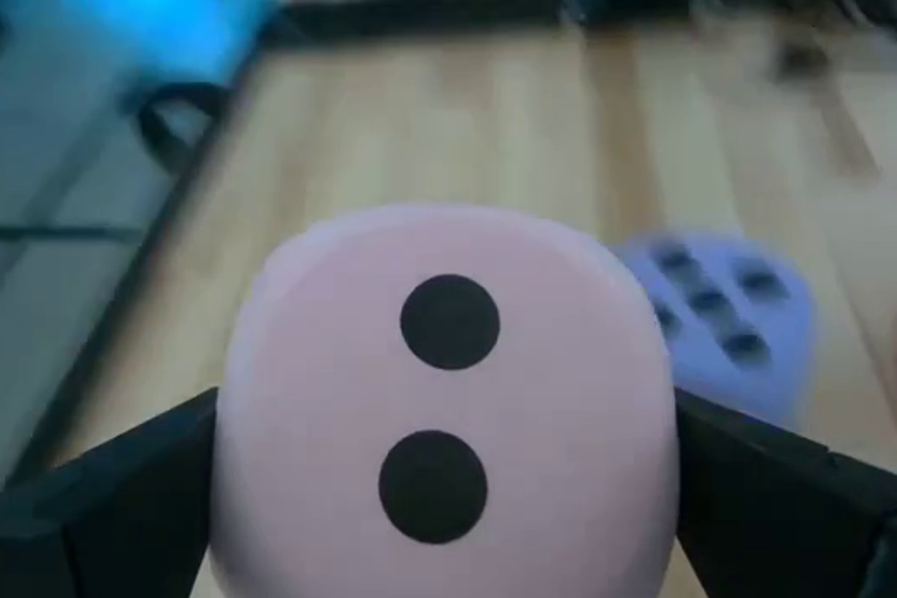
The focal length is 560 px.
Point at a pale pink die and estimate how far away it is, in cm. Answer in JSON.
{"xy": [556, 409], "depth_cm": 8.7}
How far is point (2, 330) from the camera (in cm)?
169.3
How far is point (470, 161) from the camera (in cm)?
42.9
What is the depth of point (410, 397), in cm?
8.8
